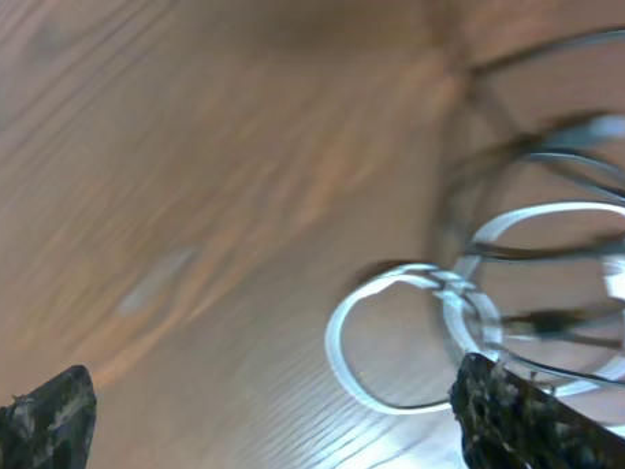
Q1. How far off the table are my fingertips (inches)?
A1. 9.0

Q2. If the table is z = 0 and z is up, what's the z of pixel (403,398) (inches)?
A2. 0.0

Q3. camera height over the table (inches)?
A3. 12.5

